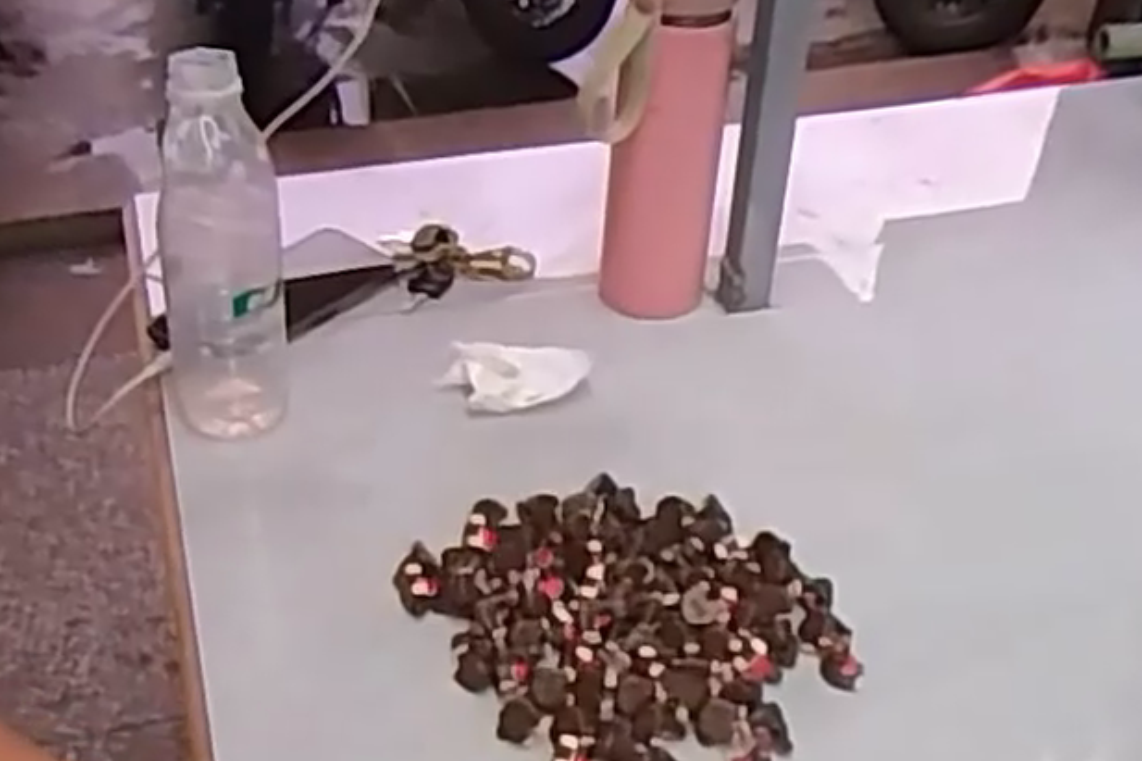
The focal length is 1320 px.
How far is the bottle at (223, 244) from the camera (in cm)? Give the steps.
Edge pixels: (205, 47), (233, 439)
Physical size: about 21.5 cm
Size in the image = sqrt((233 - 205)^2 + (439 - 47)^2) = 393 px
Depth = focal length * physical size / size in the image = 1320 * 21.5 / 393 = 72.2 cm
